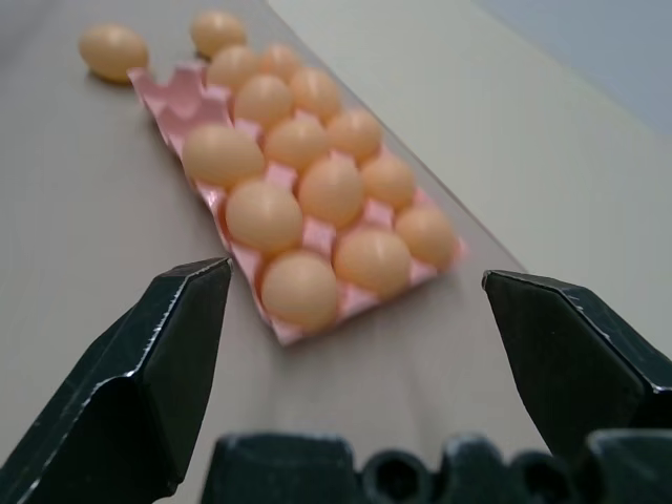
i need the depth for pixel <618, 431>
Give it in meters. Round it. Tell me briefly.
The camera sees pixel <618, 431> at a depth of 0.06 meters.

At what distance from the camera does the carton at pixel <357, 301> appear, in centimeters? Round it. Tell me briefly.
The camera is separated from the carton at pixel <357, 301> by 21 centimeters.

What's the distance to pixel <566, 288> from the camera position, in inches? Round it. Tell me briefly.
The range from the camera to pixel <566, 288> is 3 inches.

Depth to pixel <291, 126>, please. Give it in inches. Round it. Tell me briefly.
The range from the camera to pixel <291, 126> is 10 inches.

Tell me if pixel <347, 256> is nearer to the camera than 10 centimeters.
no

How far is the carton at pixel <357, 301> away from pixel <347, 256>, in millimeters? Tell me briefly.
The estimated distance from pixel <347, 256> to the carton at pixel <357, 301> is 26 millimeters.

